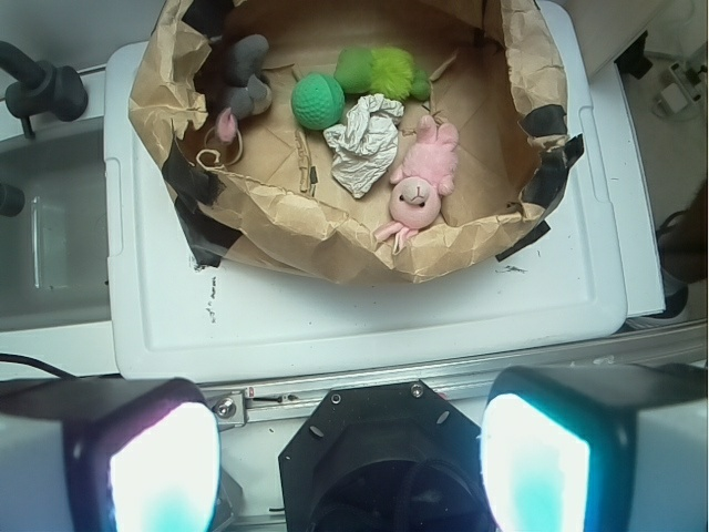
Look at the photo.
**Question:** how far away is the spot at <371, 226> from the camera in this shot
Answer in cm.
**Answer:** Close to 28.7 cm.

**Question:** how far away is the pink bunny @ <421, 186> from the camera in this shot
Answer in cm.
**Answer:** Close to 26.0 cm.

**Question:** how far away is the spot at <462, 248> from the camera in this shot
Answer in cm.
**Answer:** Close to 18.8 cm.

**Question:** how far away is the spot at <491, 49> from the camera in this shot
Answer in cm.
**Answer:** Close to 27.7 cm.

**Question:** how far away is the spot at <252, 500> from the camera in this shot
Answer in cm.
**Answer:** Close to 26.6 cm.

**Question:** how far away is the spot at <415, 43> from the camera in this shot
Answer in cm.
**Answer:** Close to 29.3 cm.

